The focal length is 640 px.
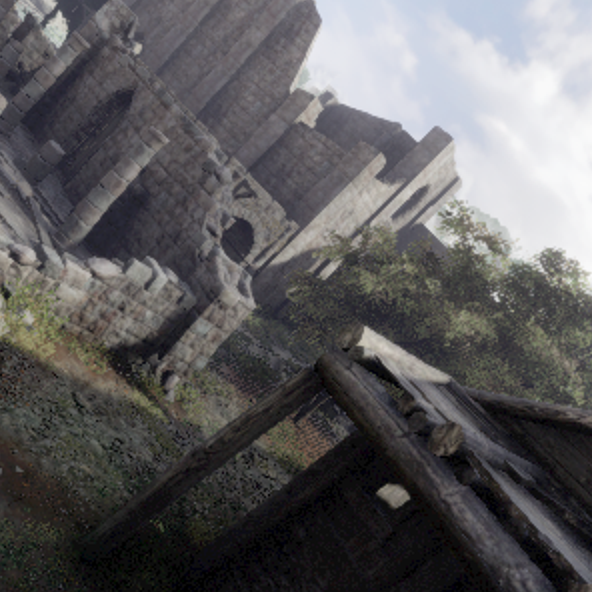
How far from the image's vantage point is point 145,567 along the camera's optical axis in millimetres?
9020

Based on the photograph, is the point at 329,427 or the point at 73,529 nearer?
the point at 73,529

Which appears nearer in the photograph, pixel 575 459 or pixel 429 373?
pixel 575 459

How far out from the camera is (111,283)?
48.4 feet

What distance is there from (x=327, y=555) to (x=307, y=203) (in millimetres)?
25373

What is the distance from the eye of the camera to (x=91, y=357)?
48.5ft

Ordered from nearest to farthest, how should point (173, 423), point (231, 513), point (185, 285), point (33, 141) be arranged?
point (231, 513) → point (173, 423) → point (185, 285) → point (33, 141)

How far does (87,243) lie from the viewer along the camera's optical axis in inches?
778

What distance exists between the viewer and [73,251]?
16982mm

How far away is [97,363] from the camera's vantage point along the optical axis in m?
14.7

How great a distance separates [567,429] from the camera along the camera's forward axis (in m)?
8.75

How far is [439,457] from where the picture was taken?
23.7 ft

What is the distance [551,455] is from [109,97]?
800 inches

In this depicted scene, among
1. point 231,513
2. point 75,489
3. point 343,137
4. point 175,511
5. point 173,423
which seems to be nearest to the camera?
point 75,489

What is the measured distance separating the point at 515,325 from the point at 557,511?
1509cm

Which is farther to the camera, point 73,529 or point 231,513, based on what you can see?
point 231,513

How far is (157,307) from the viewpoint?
1586cm

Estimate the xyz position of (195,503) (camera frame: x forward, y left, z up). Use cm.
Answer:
(1269, 210, -430)

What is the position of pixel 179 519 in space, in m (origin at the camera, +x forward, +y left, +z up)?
(11.95, 2.29, -4.37)

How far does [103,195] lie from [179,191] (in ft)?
10.3

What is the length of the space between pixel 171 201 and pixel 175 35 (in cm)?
2361

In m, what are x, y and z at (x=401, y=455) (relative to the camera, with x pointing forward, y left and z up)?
(7.30, -1.21, -1.87)

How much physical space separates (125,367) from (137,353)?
784 millimetres
